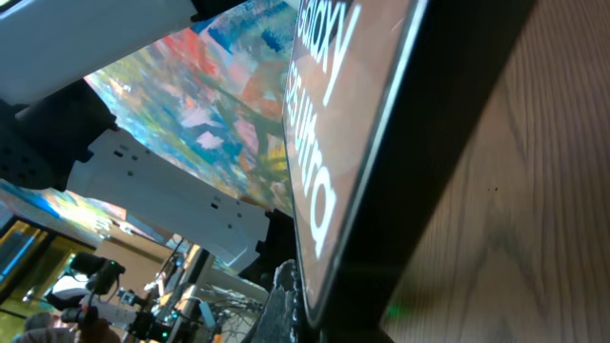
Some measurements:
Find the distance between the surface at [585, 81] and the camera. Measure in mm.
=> The camera sees the surface at [585, 81] at a depth of 291 mm.
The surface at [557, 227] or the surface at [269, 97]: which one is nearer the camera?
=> The surface at [557, 227] and the surface at [269, 97] differ in depth, and the closer of them is the surface at [557, 227].
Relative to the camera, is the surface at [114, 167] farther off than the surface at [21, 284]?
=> No
